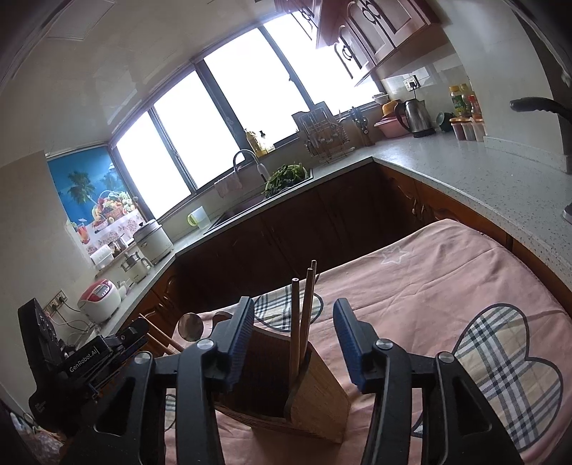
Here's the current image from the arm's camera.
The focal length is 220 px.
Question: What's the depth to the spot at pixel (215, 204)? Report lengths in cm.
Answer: Estimated at 180.2 centimeters.

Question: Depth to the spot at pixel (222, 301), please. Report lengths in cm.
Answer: Looks like 157.0 centimeters.

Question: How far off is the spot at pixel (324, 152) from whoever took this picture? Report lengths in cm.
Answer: 140.6 centimeters, roughly.

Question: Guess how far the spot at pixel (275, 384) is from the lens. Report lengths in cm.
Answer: I'd say 17.9 centimeters.

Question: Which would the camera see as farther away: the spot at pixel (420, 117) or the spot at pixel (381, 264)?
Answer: The spot at pixel (420, 117) sits farther back.

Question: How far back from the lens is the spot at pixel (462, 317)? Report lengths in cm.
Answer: Its depth is about 22.0 centimeters.

